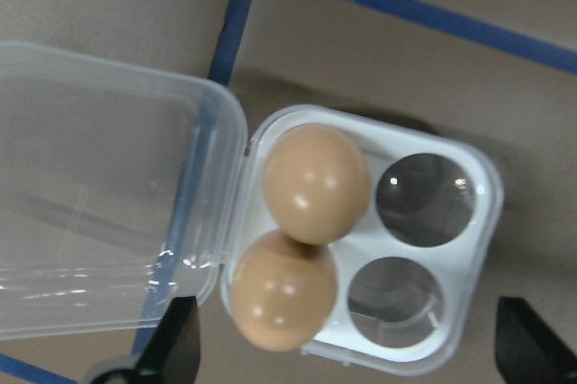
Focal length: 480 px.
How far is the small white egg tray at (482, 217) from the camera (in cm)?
21.0
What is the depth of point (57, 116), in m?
0.234
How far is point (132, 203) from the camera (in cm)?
23.8
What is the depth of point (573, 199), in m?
0.225
